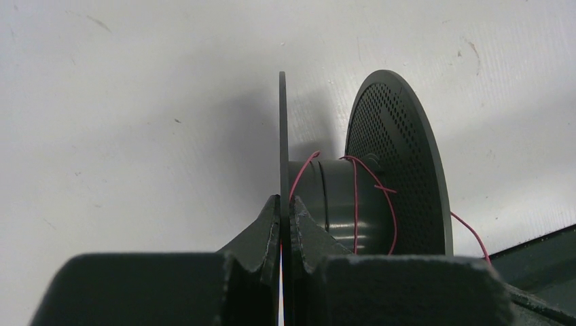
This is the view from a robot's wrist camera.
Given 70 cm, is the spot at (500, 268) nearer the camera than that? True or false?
true

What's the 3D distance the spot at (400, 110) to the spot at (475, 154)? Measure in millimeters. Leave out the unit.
226

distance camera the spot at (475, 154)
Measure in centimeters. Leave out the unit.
32.0

